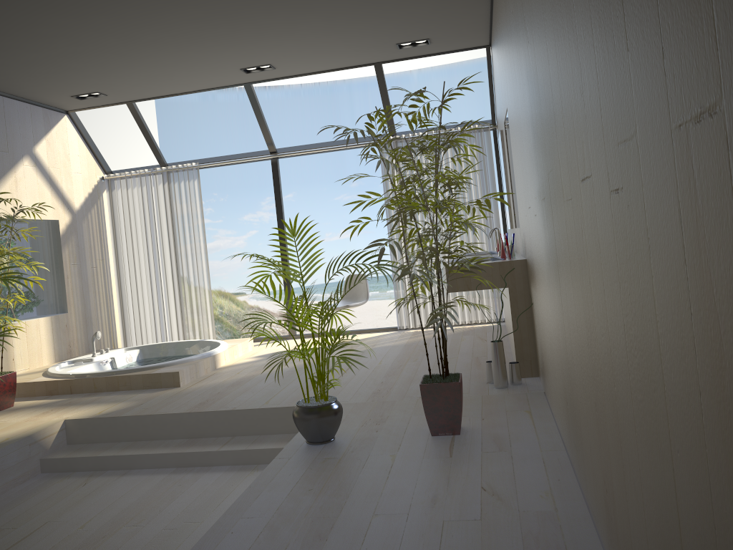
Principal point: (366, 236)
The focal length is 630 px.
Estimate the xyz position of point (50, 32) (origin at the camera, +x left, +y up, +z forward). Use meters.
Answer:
(2.31, 1.49, 4.63)

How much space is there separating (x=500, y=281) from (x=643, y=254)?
10.3ft

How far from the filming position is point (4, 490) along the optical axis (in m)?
3.75

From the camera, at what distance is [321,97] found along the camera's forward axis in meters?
17.4

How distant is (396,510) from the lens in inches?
91.2

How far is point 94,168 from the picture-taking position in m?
7.29

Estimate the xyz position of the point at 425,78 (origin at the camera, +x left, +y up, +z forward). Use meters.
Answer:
(-1.59, 4.27, 17.09)

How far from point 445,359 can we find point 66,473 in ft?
8.51

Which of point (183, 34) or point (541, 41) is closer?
point (541, 41)

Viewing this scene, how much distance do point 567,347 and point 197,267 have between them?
5553 mm

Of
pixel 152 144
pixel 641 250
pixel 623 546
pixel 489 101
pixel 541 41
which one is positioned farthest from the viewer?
pixel 489 101

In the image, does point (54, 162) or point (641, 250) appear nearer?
point (641, 250)

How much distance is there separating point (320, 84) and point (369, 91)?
54.1 inches

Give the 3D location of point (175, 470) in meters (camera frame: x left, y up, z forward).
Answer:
(1.15, -1.41, 3.83)

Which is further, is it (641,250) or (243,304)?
(243,304)

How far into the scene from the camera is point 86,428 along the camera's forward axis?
430 cm

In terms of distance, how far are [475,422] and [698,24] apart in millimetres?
2867

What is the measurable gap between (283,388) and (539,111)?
2.97 meters

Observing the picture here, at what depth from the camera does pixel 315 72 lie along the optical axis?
6382 millimetres

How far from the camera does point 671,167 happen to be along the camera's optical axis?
33.7 inches

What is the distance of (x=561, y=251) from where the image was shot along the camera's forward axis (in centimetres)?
219

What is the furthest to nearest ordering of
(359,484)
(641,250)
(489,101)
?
(489,101) > (359,484) > (641,250)

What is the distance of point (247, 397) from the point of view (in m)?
4.44
